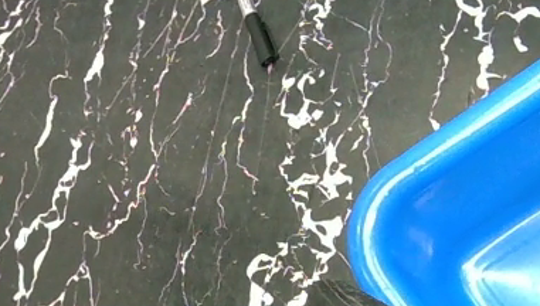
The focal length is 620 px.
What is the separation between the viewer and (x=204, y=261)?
17.37 inches

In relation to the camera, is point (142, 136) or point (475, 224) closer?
point (475, 224)

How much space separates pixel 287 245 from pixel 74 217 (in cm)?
18.2

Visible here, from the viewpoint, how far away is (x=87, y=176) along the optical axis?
1.621ft

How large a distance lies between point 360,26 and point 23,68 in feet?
0.99

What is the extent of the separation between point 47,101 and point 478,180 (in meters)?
0.37

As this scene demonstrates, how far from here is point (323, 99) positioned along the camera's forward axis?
1.474ft

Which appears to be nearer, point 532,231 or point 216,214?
point 532,231

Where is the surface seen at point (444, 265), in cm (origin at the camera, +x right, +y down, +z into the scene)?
(9.8, 6.6, 37.1)

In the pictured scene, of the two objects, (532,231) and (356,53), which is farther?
(356,53)

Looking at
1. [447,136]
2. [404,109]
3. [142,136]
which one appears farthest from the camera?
[142,136]

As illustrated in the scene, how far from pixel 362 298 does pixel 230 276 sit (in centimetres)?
31.2

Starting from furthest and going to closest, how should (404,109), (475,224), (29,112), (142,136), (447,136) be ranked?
1. (29,112)
2. (142,136)
3. (404,109)
4. (475,224)
5. (447,136)

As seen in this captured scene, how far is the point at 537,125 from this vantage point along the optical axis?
0.30 metres

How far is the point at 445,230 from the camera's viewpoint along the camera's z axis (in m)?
0.35

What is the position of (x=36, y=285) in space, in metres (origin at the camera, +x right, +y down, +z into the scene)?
(-0.194, 0.109, 0.480)

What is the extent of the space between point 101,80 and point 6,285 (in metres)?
0.19

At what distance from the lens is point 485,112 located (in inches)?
11.30

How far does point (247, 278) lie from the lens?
0.43 metres

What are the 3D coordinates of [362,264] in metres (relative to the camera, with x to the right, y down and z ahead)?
(0.040, 0.050, 0.283)

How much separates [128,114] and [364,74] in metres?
0.19

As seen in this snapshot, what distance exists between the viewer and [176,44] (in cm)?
50.2

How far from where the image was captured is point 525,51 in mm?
418
